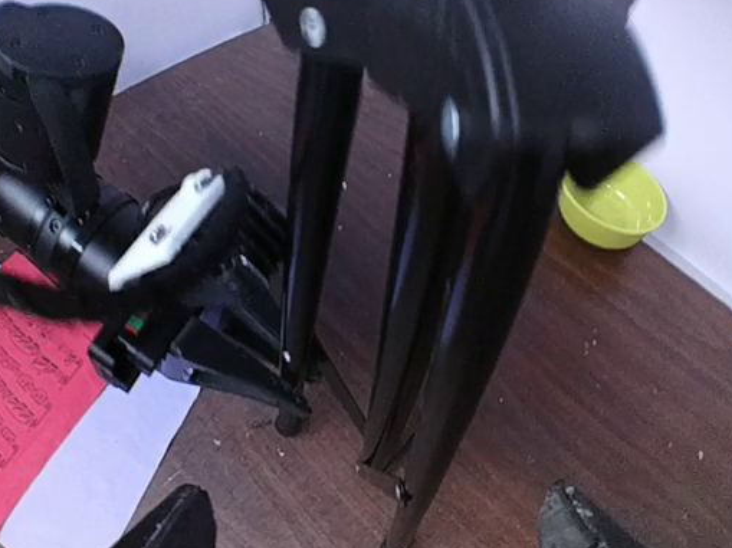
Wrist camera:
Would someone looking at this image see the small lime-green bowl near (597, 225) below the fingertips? No.
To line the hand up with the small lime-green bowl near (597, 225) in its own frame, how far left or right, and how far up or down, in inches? You'd move 7.9 inches to the right and 2.0 inches down.
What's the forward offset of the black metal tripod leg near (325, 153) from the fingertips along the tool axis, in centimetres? I'd say 4.7 centimetres.
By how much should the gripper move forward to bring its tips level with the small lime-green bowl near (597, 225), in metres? Estimated 0.311 metres.
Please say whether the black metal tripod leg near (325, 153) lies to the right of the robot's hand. No
